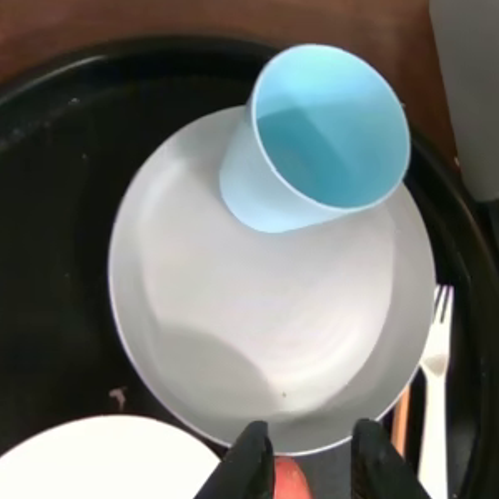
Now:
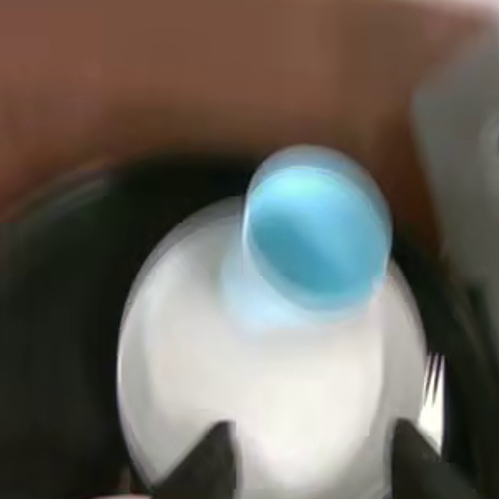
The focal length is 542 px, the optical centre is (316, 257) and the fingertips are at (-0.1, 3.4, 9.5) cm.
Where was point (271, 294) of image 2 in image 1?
[279, 190]
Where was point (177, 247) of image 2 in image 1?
[175, 140]
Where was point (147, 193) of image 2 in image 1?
[142, 79]
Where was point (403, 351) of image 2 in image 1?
[414, 268]
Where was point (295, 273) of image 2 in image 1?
[305, 171]
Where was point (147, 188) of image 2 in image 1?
[142, 73]
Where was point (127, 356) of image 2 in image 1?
[119, 260]
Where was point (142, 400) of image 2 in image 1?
[136, 312]
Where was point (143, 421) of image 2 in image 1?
[138, 327]
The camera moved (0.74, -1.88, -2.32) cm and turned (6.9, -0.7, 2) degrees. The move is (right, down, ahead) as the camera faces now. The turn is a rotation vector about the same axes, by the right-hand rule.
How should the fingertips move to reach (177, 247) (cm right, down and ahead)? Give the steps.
Same point in image 1: (175, 140)
Lens distortion: small
Corrected for the turn = (175, 140) rotated by (-6.9, 0.7, -2) degrees = (182, 212)
Parallax in y = 212 - 247 = -35 px
Pixels from centre = 212 - 257 = -45 px
Depth = (focal length · move down - pixels from centre · move ahead) / parallax = (542 · (-1.88) - (-45) · (-2.32)) / (-35) = (-1018.96 - 104.4) / (-35) = -1123.36 / (-35) = 32.1 cm
Right of the camera = (x - centre x) · depth / focal length = (177 - 316) · 32.1 / 542 = -8.2 cm
Down from the camera = (y - centre y) · depth / focal length = (247 - 257) · 32.1 / 542 = -0.6 cm
Offset = (right, down, depth) - fingertips = (-8.2, -0.6, 32.1) - (-0.1, 3.4, 9.5) = (-8.1, -4.0, 22.6) cm
Between the fingers? no
